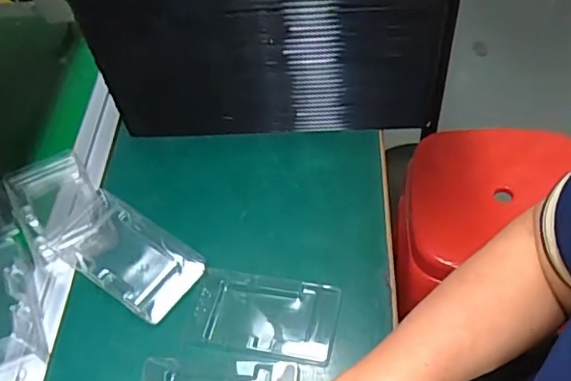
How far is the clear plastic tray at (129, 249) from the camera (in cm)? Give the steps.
Edge pixels: (73, 218), (180, 301)
Real size ≈ 12.6 cm
Size in the image = √((180 − 73)² + (301 − 218)²) = 135 px
Focal length ≈ 540 px
Distance = focal length × real size ÷ size in the image = 540 × 12.6 ÷ 135 = 50.4 cm
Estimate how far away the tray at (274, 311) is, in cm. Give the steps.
Edge pixels: (196, 304), (335, 329)
Real size ≈ 12.5 cm
Size in the image = √((335 − 196)² + (329 − 304)²) = 141 px
Distance = focal length × real size ÷ size in the image = 540 × 12.5 ÷ 141 = 47.9 cm
